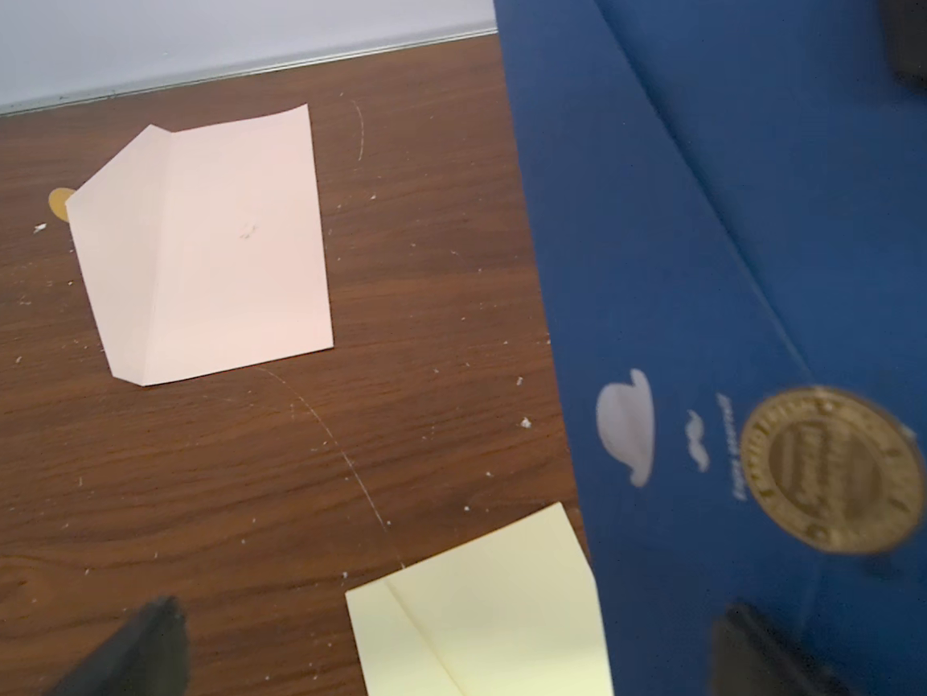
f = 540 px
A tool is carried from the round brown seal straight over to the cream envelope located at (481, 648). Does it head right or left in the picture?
left

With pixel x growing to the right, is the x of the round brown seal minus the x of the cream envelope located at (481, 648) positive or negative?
positive

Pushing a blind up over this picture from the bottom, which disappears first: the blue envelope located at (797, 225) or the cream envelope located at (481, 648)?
the cream envelope

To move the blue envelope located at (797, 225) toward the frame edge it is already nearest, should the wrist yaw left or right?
left

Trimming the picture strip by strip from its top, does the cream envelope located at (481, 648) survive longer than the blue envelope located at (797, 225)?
yes

